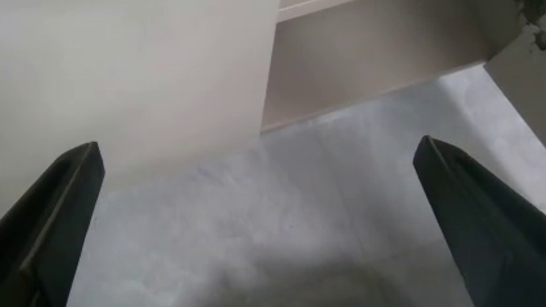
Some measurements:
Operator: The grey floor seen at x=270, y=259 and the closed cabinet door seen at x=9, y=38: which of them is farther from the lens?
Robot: Probably the grey floor.
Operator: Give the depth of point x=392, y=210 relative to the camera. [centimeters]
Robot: Around 74.1 cm.
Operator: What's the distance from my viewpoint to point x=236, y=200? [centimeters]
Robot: That's 71.7 cm.
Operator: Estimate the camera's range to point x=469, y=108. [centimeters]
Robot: Depth: 80.6 cm.
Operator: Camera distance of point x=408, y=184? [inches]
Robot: Point x=408, y=184 sits about 29.8 in away.
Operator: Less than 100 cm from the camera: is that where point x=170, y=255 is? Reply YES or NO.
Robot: YES
